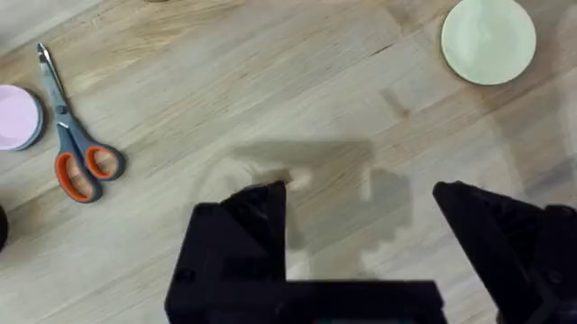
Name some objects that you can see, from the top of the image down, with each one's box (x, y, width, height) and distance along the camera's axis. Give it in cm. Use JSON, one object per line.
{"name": "orange-handled scissors", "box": [37, 43, 88, 159], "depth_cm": 40.3}
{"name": "pink round lid", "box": [0, 86, 42, 64], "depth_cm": 40.6}

